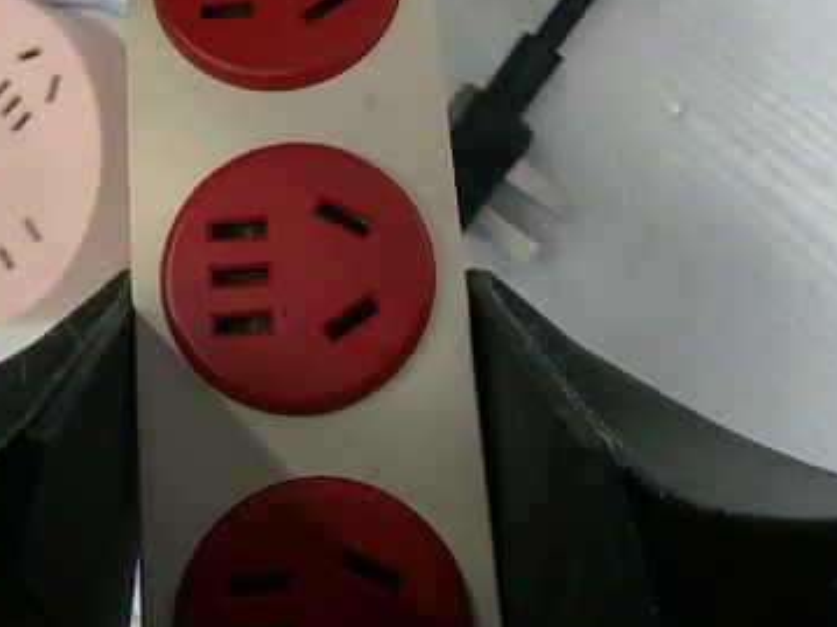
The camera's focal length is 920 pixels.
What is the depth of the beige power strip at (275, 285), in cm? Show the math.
True size ~ 4.4 cm
Endpoints: (137, 298), (462, 269)
Size in pixels = sqrt((462 - 137)**2 + (298 - 269)**2) = 326 px
Depth = focal length * true size / size in pixels = 920 * 4.4 / 326 = 12.4 cm
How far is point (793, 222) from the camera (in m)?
0.205
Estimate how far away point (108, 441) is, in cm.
11.0
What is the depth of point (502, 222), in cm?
23.1
